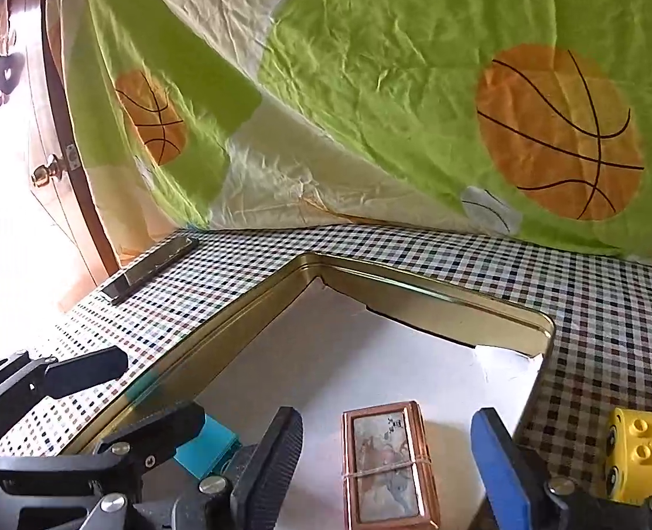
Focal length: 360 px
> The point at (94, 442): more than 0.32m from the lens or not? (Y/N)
N
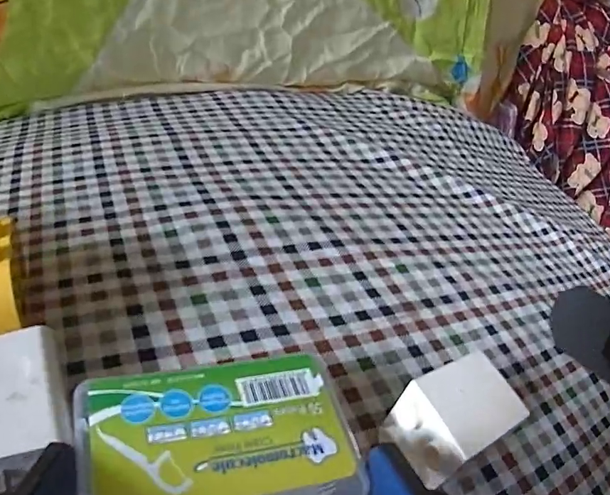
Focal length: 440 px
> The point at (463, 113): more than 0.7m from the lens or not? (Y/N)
N
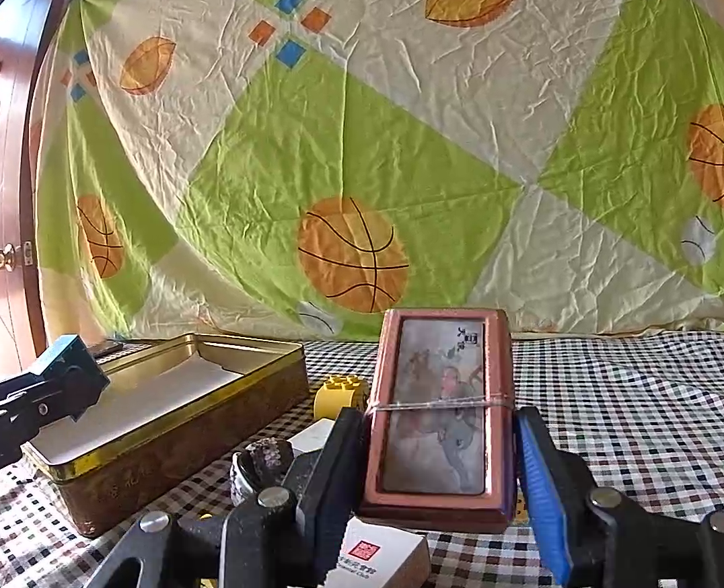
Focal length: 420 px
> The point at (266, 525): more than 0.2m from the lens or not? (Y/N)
N
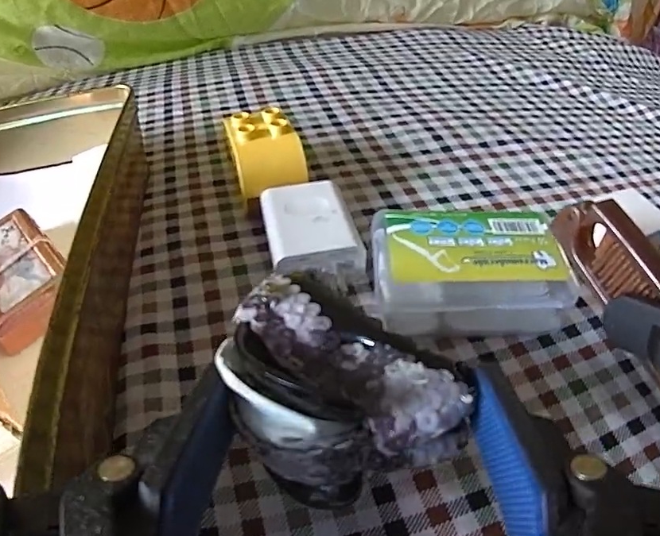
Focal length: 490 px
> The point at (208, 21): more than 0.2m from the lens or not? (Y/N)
Y
